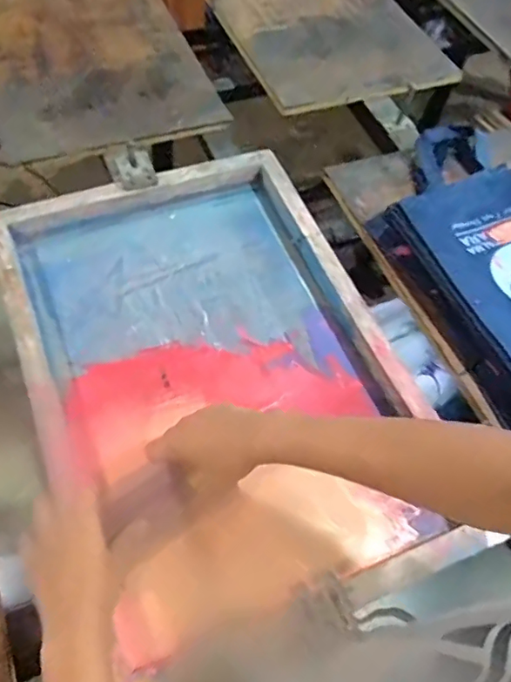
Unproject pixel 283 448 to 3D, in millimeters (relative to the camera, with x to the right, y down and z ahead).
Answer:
(24, 93, 455)

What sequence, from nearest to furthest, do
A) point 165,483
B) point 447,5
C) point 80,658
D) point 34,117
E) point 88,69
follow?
point 80,658 → point 165,483 → point 34,117 → point 88,69 → point 447,5

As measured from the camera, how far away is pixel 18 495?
0.602m

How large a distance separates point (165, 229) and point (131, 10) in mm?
622

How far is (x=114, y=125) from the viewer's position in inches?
38.03

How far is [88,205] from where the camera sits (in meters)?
0.801

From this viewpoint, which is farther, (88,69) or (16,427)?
(88,69)

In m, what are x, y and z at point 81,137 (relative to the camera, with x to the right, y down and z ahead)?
(-0.309, -0.360, 0.939)

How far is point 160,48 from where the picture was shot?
3.528 feet

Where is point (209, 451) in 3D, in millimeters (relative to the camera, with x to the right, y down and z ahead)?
(-47, 113, 531)

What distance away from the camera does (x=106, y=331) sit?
2.331ft

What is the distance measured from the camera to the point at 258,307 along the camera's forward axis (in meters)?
0.748

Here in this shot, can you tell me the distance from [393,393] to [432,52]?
0.868 m

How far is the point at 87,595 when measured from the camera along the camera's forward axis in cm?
43.5

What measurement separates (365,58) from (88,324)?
2.850ft

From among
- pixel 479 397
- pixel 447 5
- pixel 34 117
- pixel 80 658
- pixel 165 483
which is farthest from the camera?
pixel 447 5

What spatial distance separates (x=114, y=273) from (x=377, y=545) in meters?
0.505

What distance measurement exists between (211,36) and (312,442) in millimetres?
1324

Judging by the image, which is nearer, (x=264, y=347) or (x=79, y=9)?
(x=264, y=347)

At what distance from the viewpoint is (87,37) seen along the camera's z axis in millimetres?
1075

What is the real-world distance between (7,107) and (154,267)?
17.59 inches

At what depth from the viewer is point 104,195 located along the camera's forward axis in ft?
2.661

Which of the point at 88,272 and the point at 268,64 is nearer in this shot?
the point at 88,272
